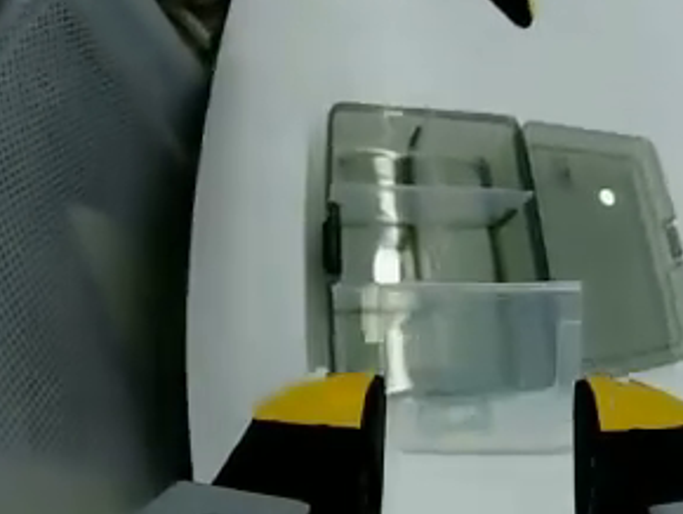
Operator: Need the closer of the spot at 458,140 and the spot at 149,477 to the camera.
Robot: the spot at 149,477
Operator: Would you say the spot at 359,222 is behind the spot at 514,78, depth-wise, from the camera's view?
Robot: no
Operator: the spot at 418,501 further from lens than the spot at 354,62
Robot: no
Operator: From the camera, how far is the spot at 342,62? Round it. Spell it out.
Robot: thirty-three centimetres
